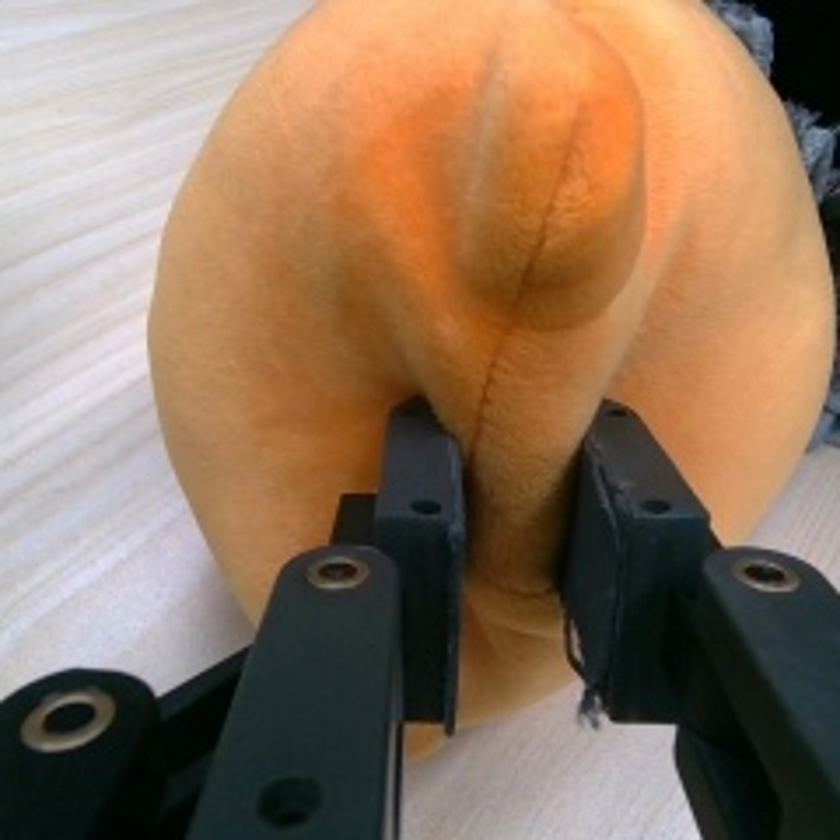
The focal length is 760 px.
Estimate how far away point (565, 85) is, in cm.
7.6
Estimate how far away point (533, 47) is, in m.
0.078
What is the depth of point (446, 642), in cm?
7.9
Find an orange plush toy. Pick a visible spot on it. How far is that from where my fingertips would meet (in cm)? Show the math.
Where the fingertips would meet: pixel (506, 470), depth ~ 11.4 cm
Orange plush toy: pixel (495, 229), depth ~ 8.1 cm
Forward = object depth - fingertip depth = 8.1 - 11.4 = -3.3 cm
Right of the fingertips ~ -0.4 cm
Down from the fingertips ~ -2.8 cm
Straight-line distance = sqrt(forward**2 + right**2 + down**2) = sqrt((-3.3)**2 + (-0.4)**2 + (-2.8)**2) = 4.3 cm
